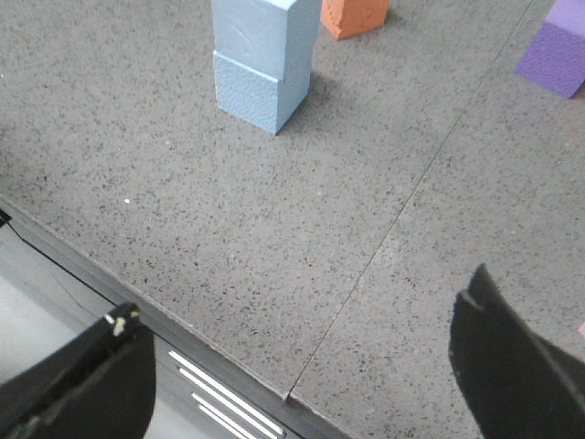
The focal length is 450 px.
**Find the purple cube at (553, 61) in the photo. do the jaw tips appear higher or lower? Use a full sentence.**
The jaw tips are lower in the photo.

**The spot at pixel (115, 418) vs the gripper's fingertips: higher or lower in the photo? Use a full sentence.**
In the photo, the spot at pixel (115, 418) appears lower than the gripper's fingertips.

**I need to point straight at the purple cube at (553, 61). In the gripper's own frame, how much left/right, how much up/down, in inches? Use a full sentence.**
Aligning the claw with the purple cube at (553, 61) in the tool frame takes 9.6 inches to the right and 2.0 inches up.

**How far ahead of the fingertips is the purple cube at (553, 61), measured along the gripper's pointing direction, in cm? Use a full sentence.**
The forward offset of the purple cube at (553, 61) from the gripper's fingertips along the gripper's pointing direction is 35.4 centimetres.

